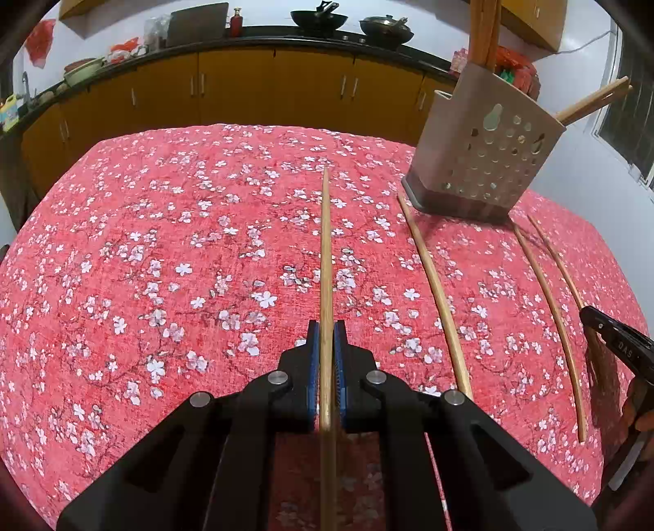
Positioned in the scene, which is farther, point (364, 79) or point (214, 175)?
point (364, 79)

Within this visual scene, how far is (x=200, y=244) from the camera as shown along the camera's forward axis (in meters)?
0.154

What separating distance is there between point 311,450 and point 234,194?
0.186m

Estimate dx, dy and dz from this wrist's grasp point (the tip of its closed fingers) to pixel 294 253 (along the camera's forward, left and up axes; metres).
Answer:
(0.031, 0.020, 0.042)

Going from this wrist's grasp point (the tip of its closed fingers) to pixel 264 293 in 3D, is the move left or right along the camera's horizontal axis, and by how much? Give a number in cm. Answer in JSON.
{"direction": "left", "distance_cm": 3.5}

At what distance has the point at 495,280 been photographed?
0.583 ft

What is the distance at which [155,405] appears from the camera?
0.287 feet

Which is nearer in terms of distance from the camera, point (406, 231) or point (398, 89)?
point (406, 231)

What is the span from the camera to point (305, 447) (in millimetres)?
92

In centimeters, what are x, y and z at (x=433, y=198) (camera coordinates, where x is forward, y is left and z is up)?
(21.1, -9.8, 6.1)

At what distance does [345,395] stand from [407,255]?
127 mm

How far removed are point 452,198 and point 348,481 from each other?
23.2cm

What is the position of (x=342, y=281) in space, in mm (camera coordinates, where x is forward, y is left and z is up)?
(154, -10, -10)

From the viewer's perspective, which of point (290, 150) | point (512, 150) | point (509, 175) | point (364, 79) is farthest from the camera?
point (364, 79)

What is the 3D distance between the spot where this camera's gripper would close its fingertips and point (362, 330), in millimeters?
21

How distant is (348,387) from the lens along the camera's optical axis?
7.6 centimetres

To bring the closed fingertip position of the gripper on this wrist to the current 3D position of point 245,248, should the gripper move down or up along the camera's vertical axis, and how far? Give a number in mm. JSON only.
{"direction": "up", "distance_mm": 46}

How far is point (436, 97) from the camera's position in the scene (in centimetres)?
16.6

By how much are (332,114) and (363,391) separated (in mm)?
1343

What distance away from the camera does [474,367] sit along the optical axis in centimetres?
12.7

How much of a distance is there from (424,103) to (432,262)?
1.351m

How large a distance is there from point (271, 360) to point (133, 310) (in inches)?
3.50

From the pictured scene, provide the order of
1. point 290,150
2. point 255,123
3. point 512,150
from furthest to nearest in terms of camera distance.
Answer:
point 255,123, point 290,150, point 512,150

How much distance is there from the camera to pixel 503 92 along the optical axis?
4.64 inches

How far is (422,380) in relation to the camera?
12.0cm

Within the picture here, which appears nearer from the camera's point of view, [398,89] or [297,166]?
[297,166]

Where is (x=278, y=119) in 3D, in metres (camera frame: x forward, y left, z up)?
(1.129, 0.246, 0.753)
